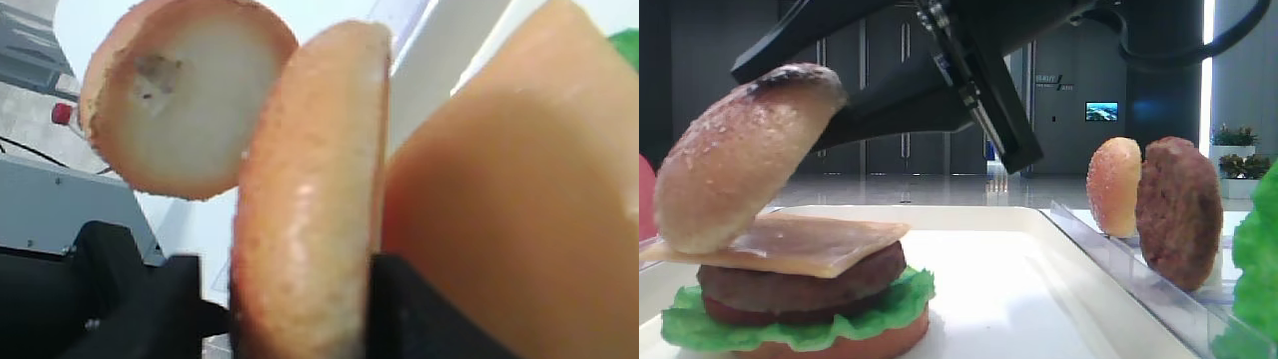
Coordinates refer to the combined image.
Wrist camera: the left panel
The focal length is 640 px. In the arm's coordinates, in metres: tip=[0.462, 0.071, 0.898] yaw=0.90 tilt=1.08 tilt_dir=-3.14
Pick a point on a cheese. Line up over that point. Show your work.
Cheese: pixel (546, 225)
Where the gripper would land: (452, 323)
Offset right in the picture ≈ 0.026 m
Offset up in the picture ≈ 0.018 m
Picture right, in the arm's axes = (cos(yaw), sin(yaw)) = (cos(0.90), sin(0.90)) = (0.622, 0.783)
Picture up, in the arm's axes = (-sin(yaw), cos(yaw)) = (-0.783, 0.622)
Move = offset right × picture right + offset up × picture up = 0.026 × (0.622, 0.783) + 0.018 × (-0.783, 0.622) = (0.002, 0.032) m
Target = tip + move = (0.462, 0.071) + (0.002, 0.032) = (0.464, 0.103) m
Distance to move = √(0.002² + 0.032²) = 0.032 m
Already lined up (within 0.02 m)? 0.032 ≥ 0.02, so no
